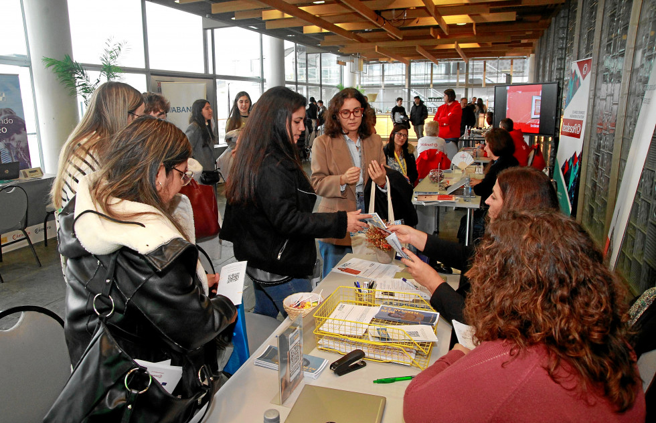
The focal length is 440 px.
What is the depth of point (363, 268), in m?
2.289
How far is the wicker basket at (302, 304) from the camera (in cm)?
182.2
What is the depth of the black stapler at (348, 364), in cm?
142.9
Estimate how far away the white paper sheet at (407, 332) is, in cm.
150.8
